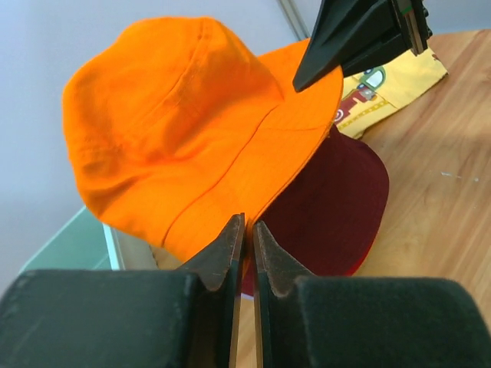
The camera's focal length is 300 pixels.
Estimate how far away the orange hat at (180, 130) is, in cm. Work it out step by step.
True size ≈ 14.6 cm
Opposite edges: (106, 222), (247, 49)
Size in pixels = sqrt((247 - 106)^2 + (222 - 49)^2) = 223 px
Distance from the camera = focal length * true size / size in pixels = 300 * 14.6 / 223 = 19.6 cm
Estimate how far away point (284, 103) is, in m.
0.22
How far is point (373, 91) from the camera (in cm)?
52.0
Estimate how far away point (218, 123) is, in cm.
19.9
